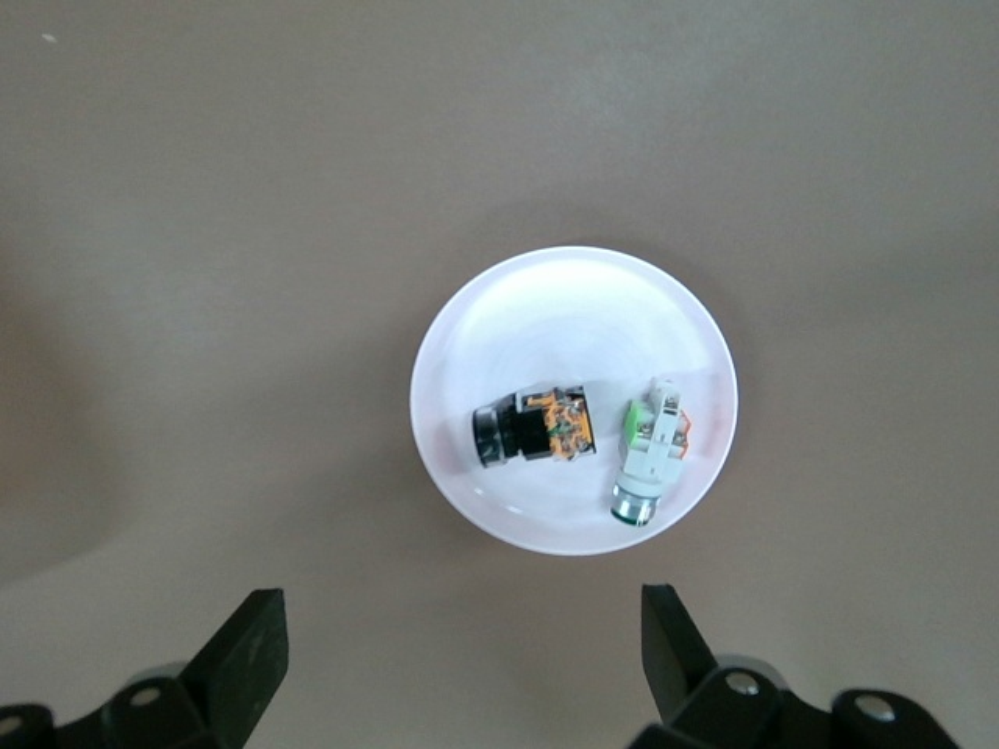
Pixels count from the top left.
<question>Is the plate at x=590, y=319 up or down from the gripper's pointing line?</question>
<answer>up</answer>
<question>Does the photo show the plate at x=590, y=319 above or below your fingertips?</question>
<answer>above</answer>
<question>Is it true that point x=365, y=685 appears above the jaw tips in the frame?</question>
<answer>no</answer>
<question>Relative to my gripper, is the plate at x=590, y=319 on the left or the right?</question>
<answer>right</answer>
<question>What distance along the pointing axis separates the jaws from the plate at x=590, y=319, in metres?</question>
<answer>0.187</answer>
